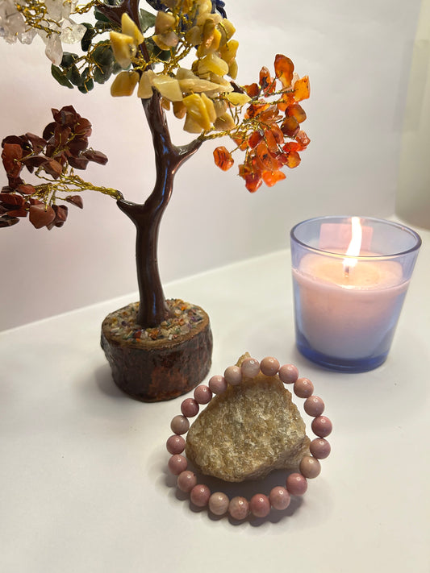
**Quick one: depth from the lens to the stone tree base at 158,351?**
0.404 meters or so.

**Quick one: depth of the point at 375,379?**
0.434 meters or so.

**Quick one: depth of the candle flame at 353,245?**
0.456 meters or so.

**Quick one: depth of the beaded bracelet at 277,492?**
0.343 meters or so.

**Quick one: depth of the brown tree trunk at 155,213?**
0.408 meters or so.

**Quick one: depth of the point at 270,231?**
0.604 meters or so.

